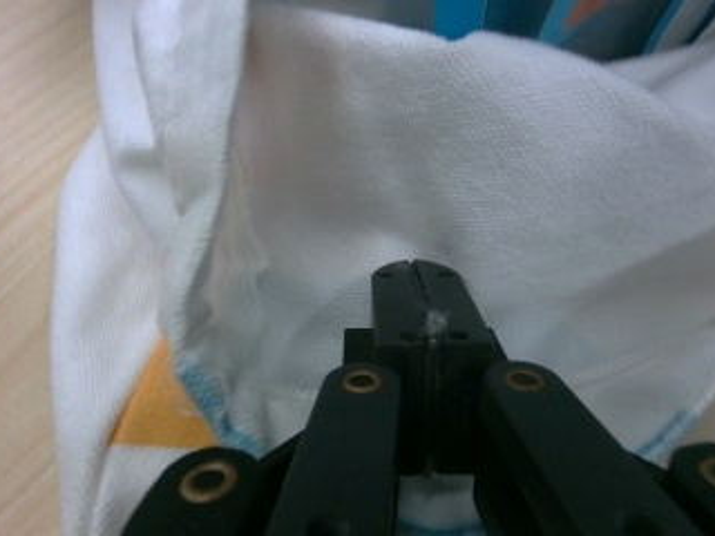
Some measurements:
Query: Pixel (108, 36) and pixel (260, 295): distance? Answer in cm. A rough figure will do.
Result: 12 centimetres.
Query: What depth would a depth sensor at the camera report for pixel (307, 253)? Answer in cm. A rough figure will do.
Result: 12 centimetres.
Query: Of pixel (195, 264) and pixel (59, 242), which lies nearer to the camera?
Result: Pixel (195, 264).
